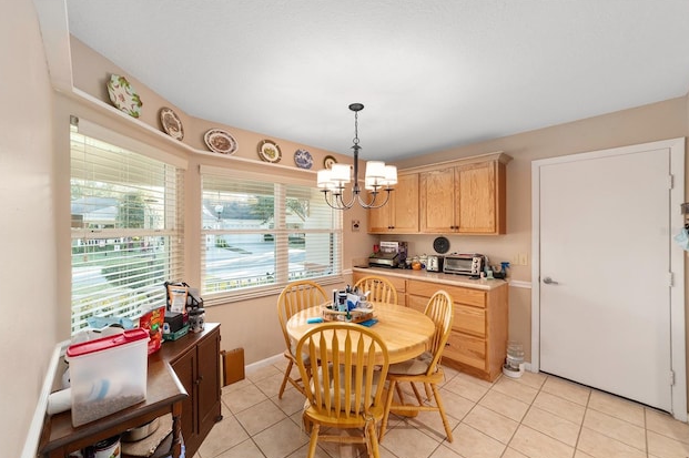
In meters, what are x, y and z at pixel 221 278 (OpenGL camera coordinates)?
(-1.22, -0.49, -2.69)

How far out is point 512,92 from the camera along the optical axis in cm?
207

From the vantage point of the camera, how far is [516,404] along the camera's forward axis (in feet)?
7.52

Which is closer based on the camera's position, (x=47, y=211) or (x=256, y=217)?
(x=47, y=211)

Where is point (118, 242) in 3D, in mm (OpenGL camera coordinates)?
(-1498, -89, -1803)

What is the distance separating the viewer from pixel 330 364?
6.97ft

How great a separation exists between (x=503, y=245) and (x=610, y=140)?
1.31m

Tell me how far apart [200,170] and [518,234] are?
3306mm

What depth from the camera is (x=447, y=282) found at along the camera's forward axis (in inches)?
114

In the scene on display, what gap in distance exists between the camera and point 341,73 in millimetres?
1807

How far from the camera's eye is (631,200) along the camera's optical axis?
7.65 feet

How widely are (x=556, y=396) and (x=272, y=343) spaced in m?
2.75

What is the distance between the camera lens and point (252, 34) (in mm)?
1466

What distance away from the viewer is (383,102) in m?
2.22

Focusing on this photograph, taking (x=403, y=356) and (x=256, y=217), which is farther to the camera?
(x=256, y=217)

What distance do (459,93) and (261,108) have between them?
1.62 m

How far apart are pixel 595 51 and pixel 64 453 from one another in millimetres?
3114

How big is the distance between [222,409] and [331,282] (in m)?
1.77

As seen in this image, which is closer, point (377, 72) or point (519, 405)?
point (377, 72)

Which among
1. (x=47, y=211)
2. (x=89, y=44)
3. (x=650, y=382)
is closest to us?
(x=47, y=211)

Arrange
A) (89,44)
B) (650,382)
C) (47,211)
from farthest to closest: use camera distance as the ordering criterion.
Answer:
(650,382)
(89,44)
(47,211)

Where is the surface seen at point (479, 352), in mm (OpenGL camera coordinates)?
(1331, -1212, -2666)

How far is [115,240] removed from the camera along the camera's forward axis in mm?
1786
